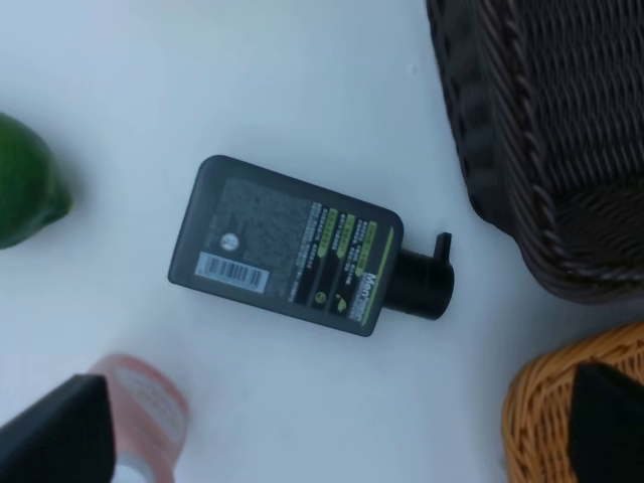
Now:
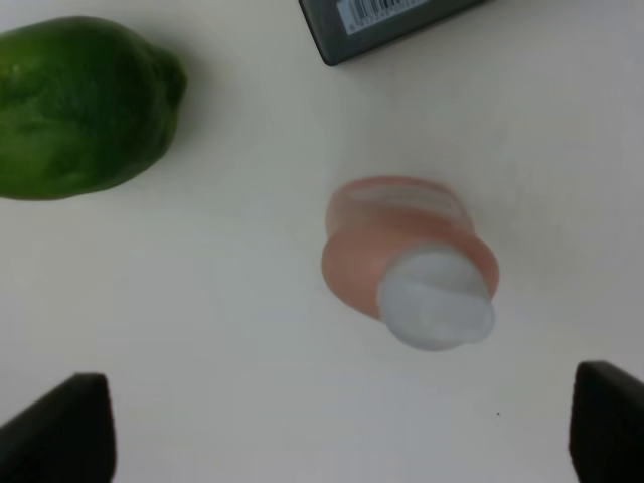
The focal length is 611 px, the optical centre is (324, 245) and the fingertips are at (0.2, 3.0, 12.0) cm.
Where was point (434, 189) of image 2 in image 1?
[178, 403]
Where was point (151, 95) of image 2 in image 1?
[36, 213]
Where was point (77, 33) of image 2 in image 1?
[17, 145]
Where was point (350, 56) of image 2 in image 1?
[187, 286]
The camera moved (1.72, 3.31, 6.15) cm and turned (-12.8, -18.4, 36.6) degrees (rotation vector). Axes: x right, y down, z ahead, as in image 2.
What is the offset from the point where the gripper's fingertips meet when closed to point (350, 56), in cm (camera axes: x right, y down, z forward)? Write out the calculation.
Match in image 1: (187, 286)
Lens distortion: small
Without the rotation = (187, 286) rotated by (12.8, 18.4, -36.6) degrees = (382, 169)
Parallax in y = 169 - 56 = 113 px
Pixels from centre = 169 - 245 = -76 px
Depth = (focal length * move down - pixels from centre * move ahead) / parallax = (611 * 3.31 - (-76) * 6.15) / 113 = (2022.41 - (-467.4)) / 113 = 2489.81 / 113 = 22.0 cm
Right of the camera = (x - centre x) * depth / focal length = (350 - 324) * 22.0 / 611 = 0.9 cm
Down from the camera = (y - centre y) * depth / focal length = (56 - 245) * 22.0 / 611 = -6.8 cm
From the fingertips = (right, down, depth) - fingertips = (0.9, -6.8, 22.0) - (0.2, 3.0, 12.0) = (0.7, -9.8, 10.0) cm
Would the fingertips close on that exact spot? no
